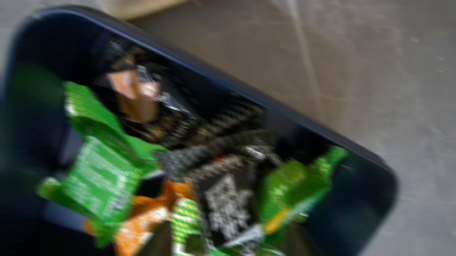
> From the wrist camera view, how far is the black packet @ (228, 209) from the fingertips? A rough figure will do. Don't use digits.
nineteen millimetres
